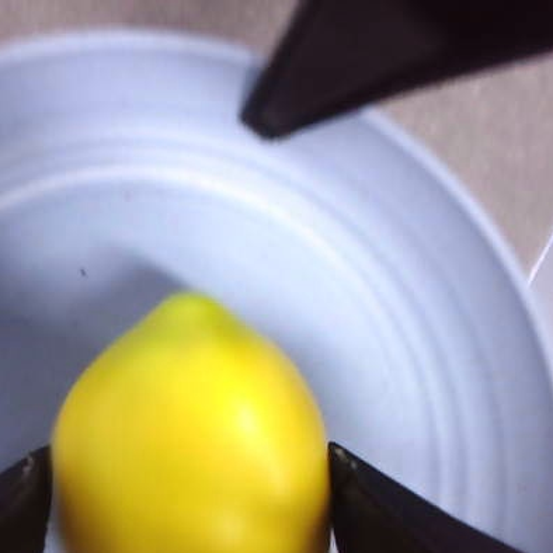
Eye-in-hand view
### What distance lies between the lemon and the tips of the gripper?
Approx. 3.0cm

